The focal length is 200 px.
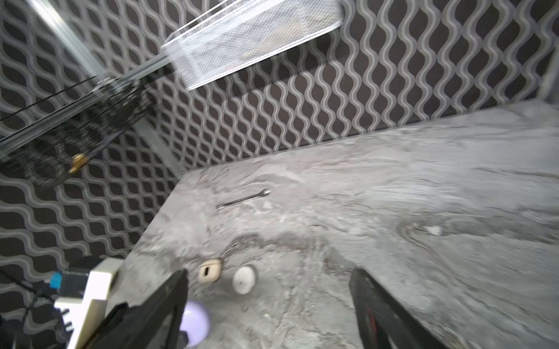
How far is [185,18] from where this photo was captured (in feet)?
1.773

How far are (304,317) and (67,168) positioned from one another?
0.737 meters

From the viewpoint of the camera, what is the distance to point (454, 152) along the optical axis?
1.427 feet

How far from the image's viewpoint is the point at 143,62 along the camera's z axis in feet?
2.108

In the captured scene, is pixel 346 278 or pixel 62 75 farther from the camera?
pixel 62 75

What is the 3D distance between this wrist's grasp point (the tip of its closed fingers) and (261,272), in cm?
35.6

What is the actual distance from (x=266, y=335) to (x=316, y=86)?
573 millimetres

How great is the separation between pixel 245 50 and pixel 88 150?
23.47 inches

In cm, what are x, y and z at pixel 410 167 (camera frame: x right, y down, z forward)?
(32.8, -0.4, 45.4)

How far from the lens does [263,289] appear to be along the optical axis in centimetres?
38.8

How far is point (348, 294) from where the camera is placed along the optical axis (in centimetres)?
32.6

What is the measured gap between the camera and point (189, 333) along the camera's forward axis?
9.13 inches

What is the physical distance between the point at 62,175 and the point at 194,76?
0.477 metres

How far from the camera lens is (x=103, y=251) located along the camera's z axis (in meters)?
0.623

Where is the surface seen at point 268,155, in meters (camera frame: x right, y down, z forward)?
(-0.002, -0.048, 0.718)

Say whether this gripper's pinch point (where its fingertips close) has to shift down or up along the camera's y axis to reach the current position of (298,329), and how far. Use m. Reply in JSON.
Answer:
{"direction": "down", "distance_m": 0.196}

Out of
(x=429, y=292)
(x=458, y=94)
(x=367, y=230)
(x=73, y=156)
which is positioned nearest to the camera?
(x=429, y=292)

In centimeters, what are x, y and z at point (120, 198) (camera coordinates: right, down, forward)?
(-52.9, 9.7, 69.3)

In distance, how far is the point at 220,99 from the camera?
67.4 cm

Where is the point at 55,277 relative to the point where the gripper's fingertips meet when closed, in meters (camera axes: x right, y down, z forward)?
(-0.224, 0.056, 0.111)

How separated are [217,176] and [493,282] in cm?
71.5

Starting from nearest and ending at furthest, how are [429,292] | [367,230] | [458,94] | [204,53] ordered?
1. [429,292]
2. [367,230]
3. [204,53]
4. [458,94]

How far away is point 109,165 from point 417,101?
38.94 inches

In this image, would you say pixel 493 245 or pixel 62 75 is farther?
pixel 62 75

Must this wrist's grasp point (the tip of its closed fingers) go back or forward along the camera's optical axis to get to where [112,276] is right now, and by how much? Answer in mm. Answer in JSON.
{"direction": "forward", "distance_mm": 119}

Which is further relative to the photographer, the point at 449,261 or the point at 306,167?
the point at 306,167

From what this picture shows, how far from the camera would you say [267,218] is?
511mm
